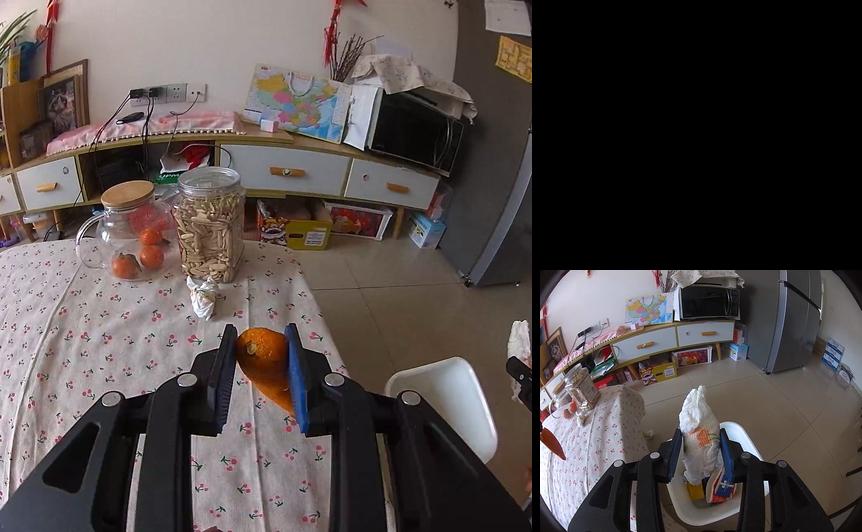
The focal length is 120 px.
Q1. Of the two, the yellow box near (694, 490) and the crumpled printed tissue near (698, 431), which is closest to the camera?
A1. the crumpled printed tissue

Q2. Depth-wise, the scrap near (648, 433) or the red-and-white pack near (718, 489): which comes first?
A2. the red-and-white pack

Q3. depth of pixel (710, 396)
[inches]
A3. 31.0 in

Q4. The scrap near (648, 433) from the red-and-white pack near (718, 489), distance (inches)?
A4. 16.4 in

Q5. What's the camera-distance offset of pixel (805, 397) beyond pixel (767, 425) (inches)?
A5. 5.3 in

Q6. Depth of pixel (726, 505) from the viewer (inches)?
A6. 11.9 in

